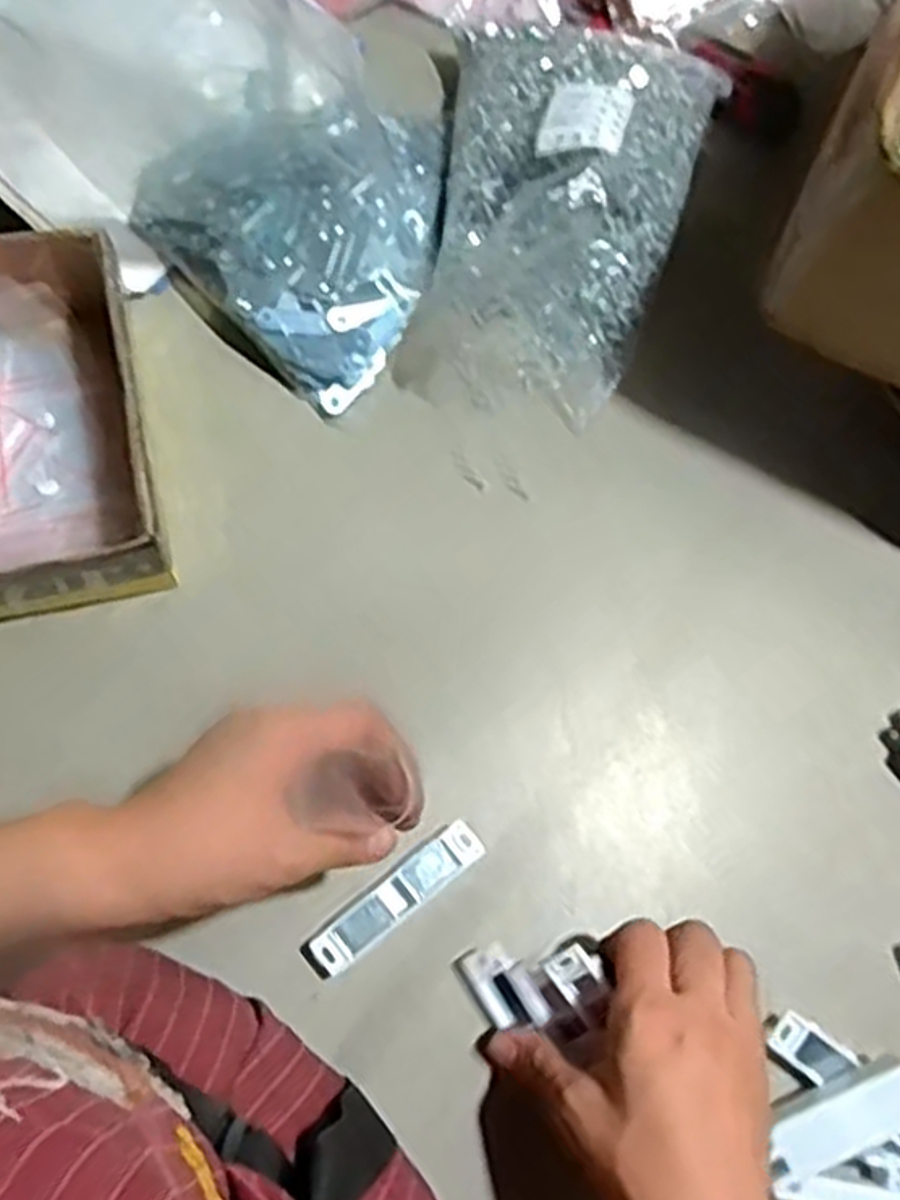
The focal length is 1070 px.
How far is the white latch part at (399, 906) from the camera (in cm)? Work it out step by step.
Opposite edges: (310, 968), (474, 831)
Real size ≈ 10.5 cm
Size in pixels = sqrt((474 - 310)^2 + (968 - 831)^2) = 214 px
Depth = focal length * real size / size in pixels = 1070 * 10.5 / 214 = 52.5 cm
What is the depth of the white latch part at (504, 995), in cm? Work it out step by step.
Opposite edges: (487, 947), (536, 1033)
Real size ≈ 4.7 cm
Size in pixels = sqrt((536 - 487)^2 + (1033 - 947)^2) = 99 px
Depth = focal length * real size / size in pixels = 1070 * 4.7 / 99 = 50.8 cm
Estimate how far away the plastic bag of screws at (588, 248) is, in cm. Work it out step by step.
Opposite edges: (609, 30), (486, 402)
Real size ≈ 21.4 cm
Size in pixels = sqrt((609 - 486)^2 + (402 - 30)^2) = 392 px
Depth = focal length * real size / size in pixels = 1070 * 21.4 / 392 = 58.4 cm
